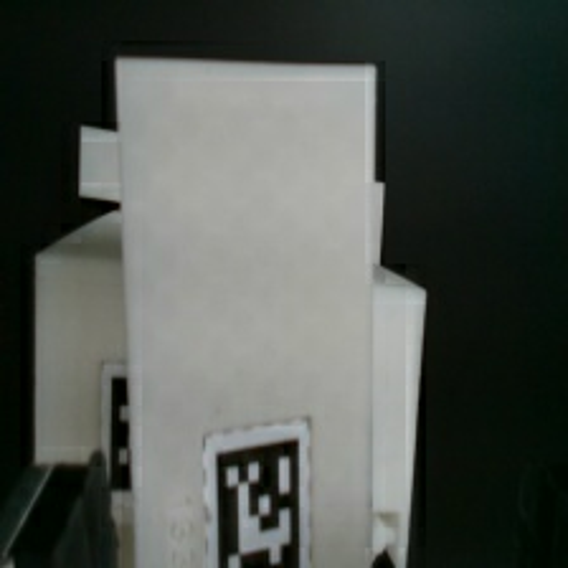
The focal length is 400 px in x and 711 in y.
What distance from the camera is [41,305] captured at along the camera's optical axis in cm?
11.1

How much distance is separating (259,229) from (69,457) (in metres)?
0.07

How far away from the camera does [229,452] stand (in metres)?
0.09

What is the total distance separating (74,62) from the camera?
222 millimetres

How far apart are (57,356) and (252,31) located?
0.17m

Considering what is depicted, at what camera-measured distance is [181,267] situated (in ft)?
0.29

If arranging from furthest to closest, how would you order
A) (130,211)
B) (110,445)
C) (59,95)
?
(59,95)
(110,445)
(130,211)

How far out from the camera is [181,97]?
8.5 centimetres

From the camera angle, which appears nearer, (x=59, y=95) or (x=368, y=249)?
(x=368, y=249)

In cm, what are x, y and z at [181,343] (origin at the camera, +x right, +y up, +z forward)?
(-2.4, -0.8, 8.9)

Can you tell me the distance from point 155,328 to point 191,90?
0.098ft

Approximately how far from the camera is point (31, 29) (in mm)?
217

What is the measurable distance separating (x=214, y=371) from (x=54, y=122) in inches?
7.20

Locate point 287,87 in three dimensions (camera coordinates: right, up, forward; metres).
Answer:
(0.000, 0.024, 0.089)

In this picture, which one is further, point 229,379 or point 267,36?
point 267,36

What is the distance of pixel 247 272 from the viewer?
0.298 ft

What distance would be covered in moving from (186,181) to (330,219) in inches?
1.30

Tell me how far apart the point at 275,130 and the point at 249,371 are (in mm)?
32

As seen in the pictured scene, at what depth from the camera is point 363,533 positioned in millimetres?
102

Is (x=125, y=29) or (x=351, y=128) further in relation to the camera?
(x=125, y=29)

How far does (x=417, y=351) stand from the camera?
140mm

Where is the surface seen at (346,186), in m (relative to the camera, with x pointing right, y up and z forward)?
(0.014, 0.012, 0.094)

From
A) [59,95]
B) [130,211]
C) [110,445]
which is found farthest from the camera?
[59,95]
